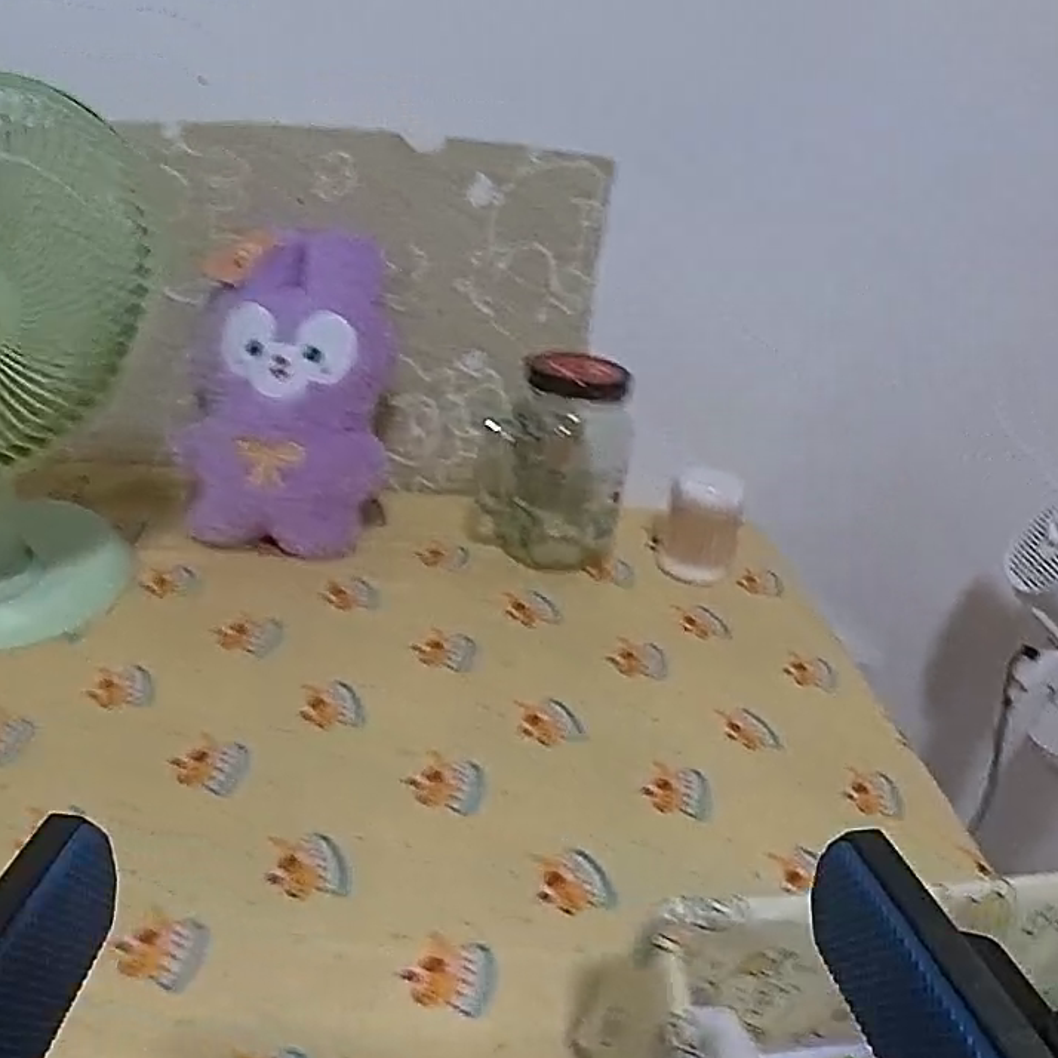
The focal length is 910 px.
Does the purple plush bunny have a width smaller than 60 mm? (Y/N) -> N.
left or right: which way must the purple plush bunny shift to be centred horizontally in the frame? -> Right.
